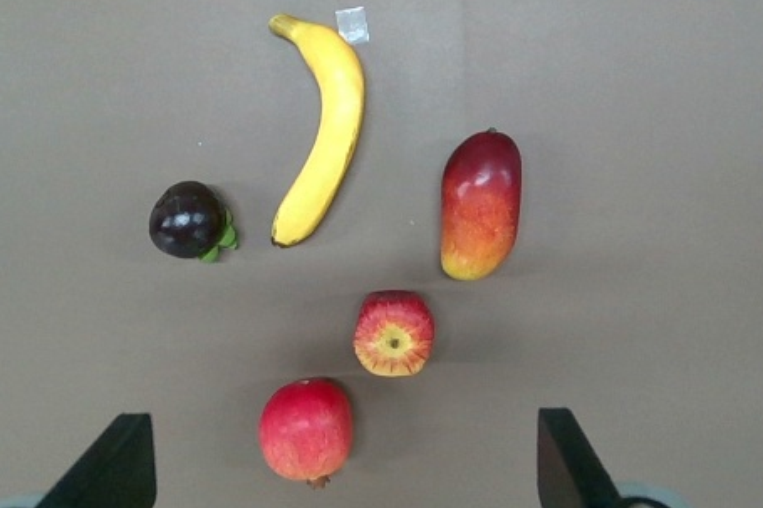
1. Does the small red apple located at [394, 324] come in narrower than 10 cm? True or false?
true
2. Which is it in the photo: is the banana up or down from the small red apple?
up
